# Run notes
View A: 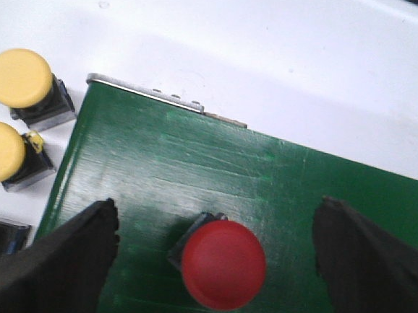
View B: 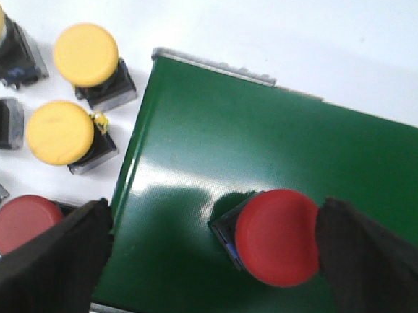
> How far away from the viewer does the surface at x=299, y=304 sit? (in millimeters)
213
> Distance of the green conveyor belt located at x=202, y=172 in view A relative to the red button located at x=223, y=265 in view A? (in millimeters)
87
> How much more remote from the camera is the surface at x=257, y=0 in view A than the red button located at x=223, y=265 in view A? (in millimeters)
180
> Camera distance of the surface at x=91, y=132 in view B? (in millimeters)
214
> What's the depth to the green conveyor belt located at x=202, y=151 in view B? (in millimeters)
219
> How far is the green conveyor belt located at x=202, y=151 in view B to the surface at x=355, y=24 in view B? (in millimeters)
195
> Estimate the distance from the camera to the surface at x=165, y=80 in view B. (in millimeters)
222
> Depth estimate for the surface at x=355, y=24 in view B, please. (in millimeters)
308
